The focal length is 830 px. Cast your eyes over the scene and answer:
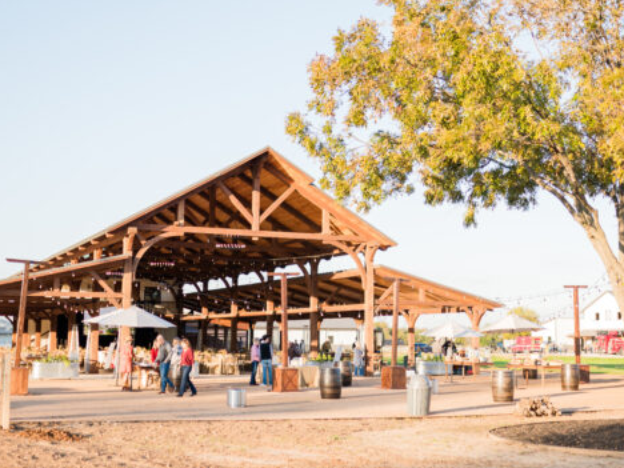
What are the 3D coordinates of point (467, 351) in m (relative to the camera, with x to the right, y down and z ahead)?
(6.97, 5.26, 37.18)

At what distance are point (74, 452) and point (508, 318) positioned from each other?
66.8 feet

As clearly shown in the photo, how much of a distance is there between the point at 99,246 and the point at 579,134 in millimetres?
17212

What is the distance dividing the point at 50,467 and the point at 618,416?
10.2 meters

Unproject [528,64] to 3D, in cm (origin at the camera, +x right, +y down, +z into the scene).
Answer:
(334, -261, 1259)

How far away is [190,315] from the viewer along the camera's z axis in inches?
1630

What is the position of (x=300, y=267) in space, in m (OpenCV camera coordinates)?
(-0.42, 1.26, 31.62)

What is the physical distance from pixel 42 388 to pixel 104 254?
427 inches

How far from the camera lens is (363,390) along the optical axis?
72.3 feet

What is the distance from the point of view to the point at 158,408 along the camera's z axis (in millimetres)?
16566

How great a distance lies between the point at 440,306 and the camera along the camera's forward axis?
116ft

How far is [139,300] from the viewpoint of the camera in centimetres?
3905

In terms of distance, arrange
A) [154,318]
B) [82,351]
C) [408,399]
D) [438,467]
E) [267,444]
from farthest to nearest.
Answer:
1. [82,351]
2. [154,318]
3. [408,399]
4. [267,444]
5. [438,467]

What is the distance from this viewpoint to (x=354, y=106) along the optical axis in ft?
45.3

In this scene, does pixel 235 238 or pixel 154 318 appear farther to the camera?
pixel 235 238

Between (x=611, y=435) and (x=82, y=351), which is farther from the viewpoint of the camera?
(x=82, y=351)

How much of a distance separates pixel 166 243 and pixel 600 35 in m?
20.5

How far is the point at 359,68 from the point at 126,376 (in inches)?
471

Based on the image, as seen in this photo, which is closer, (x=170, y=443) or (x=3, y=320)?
(x=170, y=443)

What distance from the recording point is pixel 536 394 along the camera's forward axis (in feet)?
69.7

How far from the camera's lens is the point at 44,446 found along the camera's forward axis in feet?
35.6

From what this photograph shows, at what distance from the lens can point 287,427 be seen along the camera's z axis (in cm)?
1330

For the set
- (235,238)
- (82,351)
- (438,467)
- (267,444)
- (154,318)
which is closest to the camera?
(438,467)
